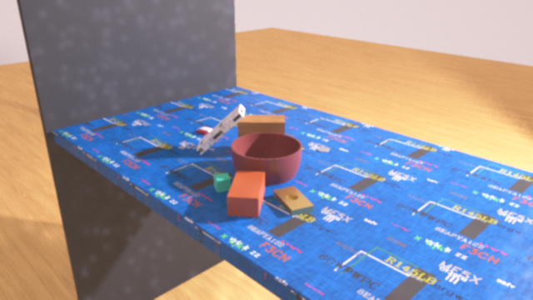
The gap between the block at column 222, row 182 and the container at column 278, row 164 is 2.4 cm.
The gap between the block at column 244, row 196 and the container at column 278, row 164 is 0.6 cm.
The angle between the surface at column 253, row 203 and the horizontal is 90 deg.
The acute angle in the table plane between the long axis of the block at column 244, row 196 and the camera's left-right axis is 84 deg.
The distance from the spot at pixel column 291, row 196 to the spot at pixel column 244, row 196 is 9.2 cm.
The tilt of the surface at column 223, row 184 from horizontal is 89 deg.
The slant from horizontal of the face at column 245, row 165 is 86 deg.
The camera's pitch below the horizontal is 23 deg.
